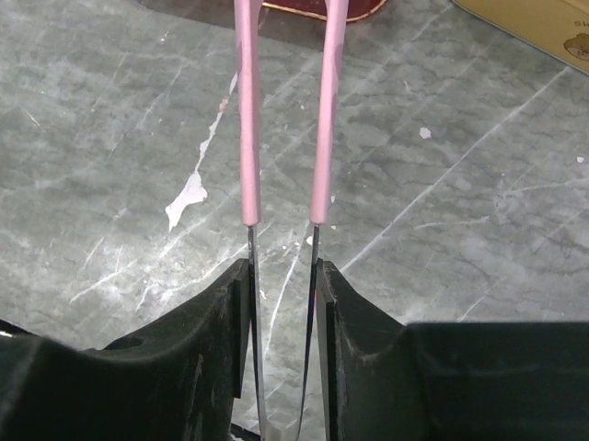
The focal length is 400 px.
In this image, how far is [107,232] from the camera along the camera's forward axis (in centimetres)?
25.1

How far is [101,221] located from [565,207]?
290mm

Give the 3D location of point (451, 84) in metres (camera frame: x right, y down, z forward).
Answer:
(0.094, -0.082, 0.238)

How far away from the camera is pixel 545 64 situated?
0.772ft

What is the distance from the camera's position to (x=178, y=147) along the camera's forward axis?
0.803ft

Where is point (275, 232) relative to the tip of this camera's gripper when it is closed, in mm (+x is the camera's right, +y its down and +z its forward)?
(-8, -10, 100)

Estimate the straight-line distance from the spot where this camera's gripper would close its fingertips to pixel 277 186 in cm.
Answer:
10.5

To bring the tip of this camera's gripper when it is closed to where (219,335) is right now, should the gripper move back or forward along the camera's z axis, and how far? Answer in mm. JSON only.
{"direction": "back", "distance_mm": 60}

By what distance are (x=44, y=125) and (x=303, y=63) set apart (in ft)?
0.533

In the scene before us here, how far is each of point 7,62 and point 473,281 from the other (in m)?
0.317

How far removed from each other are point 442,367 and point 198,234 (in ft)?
0.755

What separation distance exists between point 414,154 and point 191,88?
0.141m

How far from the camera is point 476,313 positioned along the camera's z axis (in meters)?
0.254

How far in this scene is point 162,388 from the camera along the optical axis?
5.4 cm

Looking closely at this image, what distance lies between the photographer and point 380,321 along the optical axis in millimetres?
86

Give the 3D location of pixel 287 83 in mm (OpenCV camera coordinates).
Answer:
(-4, -83, 239)

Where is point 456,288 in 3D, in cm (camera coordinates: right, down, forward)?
(10.3, 4.3, 25.2)

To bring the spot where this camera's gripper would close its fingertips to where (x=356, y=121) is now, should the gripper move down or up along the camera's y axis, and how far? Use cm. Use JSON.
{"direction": "up", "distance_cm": 7.8}

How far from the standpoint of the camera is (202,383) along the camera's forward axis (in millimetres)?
74

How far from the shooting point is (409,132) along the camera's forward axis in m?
0.241

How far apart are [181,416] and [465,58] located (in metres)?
0.247

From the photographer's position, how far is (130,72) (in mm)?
240
